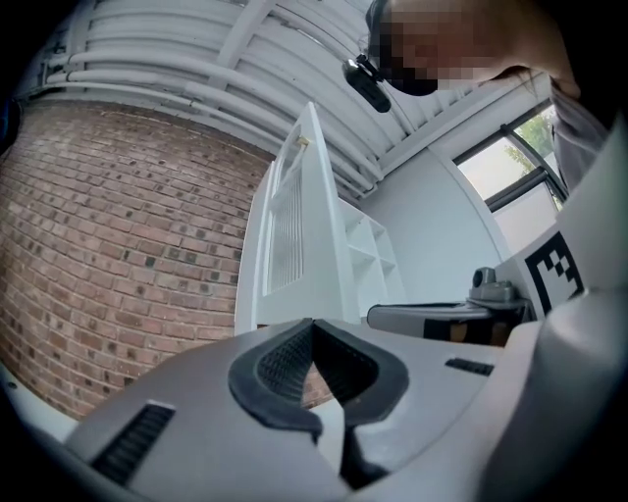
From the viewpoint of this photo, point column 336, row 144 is 110.9 cm away.
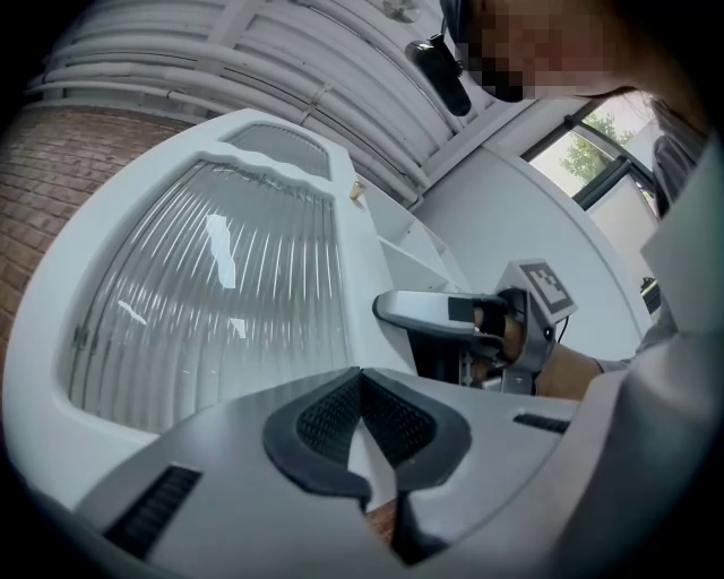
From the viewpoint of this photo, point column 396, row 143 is 122.4 cm away.
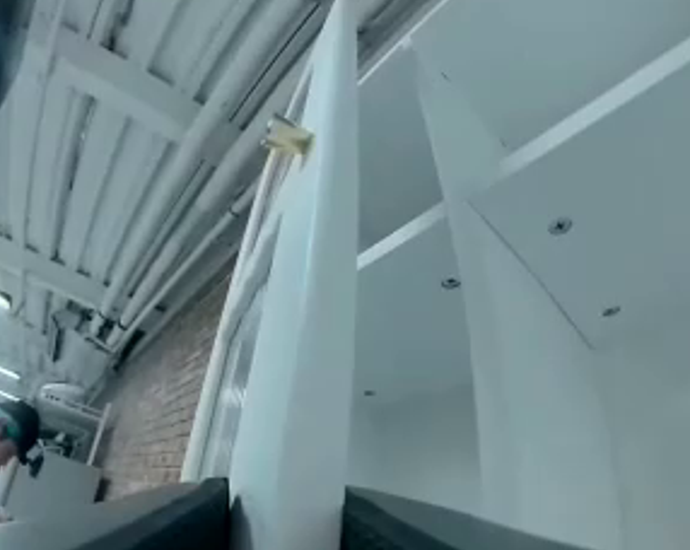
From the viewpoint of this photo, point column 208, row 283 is 184.1 cm away.
